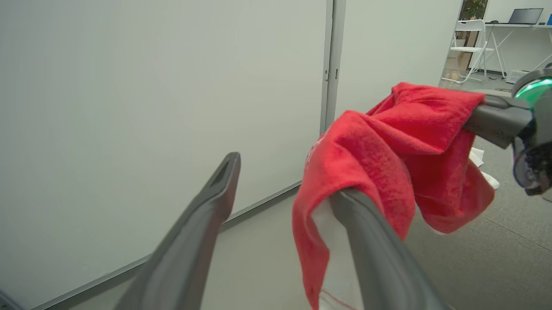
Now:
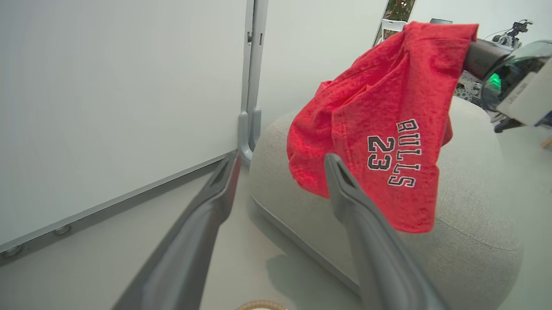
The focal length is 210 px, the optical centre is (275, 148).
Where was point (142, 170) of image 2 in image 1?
[242, 195]
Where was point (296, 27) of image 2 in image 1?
[367, 56]
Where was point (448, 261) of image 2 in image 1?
out of view
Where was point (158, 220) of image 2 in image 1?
[254, 238]
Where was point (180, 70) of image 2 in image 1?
[272, 111]
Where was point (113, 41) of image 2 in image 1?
[229, 98]
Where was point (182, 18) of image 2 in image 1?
[275, 71]
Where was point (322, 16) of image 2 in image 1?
[392, 40]
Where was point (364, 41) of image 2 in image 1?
[438, 53]
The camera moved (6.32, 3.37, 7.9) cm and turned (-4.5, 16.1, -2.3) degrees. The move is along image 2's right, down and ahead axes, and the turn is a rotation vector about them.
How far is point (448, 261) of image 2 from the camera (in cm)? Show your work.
Same point in image 1: out of view, so can't triangulate
Estimated depth ≈ 31.9 cm
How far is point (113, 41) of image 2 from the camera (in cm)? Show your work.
Same point in image 1: (229, 98)
Lens distortion: too large to triangulate
Estimated depth ≈ 41.0 cm
